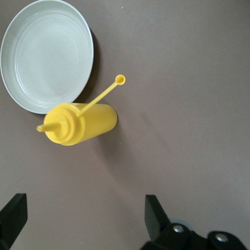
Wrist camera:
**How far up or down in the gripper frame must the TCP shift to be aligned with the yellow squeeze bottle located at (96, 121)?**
It's 5.5 centimetres up.

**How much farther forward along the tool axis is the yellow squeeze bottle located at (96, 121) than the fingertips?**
Roughly 9.7 centimetres ahead of the tips.

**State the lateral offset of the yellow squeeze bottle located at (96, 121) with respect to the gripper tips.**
Around 0.5 centimetres right.

